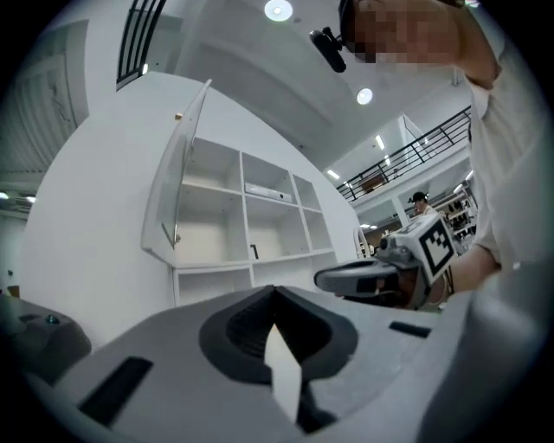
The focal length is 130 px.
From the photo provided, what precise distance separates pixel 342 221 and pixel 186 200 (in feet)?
6.548

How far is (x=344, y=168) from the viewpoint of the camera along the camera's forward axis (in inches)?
203.01

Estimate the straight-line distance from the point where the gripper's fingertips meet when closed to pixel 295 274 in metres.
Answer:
0.863

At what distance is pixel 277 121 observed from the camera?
3757mm

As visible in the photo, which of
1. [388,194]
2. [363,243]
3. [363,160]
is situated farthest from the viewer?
[363,160]

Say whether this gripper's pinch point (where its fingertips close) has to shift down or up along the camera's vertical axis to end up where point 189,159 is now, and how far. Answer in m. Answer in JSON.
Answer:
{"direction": "up", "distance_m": 0.424}

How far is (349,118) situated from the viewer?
11.896ft

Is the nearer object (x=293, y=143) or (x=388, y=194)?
(x=388, y=194)

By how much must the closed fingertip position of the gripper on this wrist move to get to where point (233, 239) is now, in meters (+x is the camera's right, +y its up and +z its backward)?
(-0.225, -0.031, -0.526)

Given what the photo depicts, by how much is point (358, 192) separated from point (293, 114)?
141.06 inches

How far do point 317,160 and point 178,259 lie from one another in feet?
19.197

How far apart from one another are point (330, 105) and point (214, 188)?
5.134 m

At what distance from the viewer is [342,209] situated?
2.128 metres

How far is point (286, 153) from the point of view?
5.366 ft

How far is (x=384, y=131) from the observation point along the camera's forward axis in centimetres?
361.5

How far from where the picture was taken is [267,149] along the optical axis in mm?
1385

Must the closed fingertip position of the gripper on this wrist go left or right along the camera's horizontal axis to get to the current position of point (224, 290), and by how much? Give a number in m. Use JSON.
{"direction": "left", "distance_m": 0.269}

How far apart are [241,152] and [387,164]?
17.411 ft

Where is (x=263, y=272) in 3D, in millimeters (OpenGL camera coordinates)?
(-77, -298, -754)

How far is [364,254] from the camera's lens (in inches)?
79.60

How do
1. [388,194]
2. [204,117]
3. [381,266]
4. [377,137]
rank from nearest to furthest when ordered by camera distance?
1. [381,266]
2. [204,117]
3. [388,194]
4. [377,137]

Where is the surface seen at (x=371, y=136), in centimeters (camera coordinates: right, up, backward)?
(379.5, 344.7, -395.5)

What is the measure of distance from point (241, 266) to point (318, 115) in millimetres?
5244

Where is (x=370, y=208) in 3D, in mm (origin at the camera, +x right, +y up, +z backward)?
(3109, 455, -3793)

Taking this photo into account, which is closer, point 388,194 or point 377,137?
point 388,194

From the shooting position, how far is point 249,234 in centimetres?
79.4

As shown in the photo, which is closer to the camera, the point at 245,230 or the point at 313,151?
the point at 245,230
